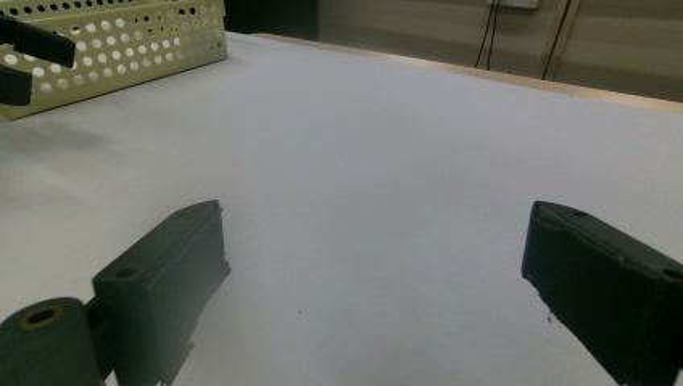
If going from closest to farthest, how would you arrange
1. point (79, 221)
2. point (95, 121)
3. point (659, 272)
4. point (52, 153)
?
point (659, 272) → point (79, 221) → point (52, 153) → point (95, 121)

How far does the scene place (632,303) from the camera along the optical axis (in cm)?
6.4

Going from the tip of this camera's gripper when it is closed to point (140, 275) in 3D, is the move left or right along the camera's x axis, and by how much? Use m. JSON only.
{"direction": "left", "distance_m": 0.044}

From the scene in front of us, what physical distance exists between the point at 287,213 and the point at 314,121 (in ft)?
0.43

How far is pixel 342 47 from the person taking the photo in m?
0.61

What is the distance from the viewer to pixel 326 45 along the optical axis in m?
0.61

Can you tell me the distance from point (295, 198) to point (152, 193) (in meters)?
0.10

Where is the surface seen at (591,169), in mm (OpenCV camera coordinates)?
(183, -18, 252)

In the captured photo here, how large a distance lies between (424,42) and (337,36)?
433 mm

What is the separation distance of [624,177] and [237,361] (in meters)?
0.28

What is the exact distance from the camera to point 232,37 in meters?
0.58

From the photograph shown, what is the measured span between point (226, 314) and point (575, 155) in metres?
0.27

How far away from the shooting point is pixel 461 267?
0.18 metres

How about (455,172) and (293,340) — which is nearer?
(293,340)

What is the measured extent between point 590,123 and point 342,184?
0.24m

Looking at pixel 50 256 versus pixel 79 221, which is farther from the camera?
pixel 79 221

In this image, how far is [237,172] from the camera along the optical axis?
0.26 metres

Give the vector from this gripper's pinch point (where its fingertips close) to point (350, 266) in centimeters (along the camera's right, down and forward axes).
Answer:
(-0.4, 3.0, 7.5)

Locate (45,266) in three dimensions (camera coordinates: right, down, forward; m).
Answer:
(-0.162, 0.040, 0.191)

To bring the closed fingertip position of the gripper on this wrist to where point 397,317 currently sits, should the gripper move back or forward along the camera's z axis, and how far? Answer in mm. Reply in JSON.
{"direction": "forward", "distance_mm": 50}

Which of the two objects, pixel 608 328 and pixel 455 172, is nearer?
pixel 608 328

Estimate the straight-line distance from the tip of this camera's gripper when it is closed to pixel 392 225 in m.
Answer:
0.10

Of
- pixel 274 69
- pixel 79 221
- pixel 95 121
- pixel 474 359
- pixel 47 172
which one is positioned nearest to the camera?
pixel 474 359

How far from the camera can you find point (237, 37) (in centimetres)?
57.8

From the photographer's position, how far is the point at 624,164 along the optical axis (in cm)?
25.6

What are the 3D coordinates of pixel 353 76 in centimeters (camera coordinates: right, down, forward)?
(1.6, -14.0, 41.6)

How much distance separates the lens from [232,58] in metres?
0.49
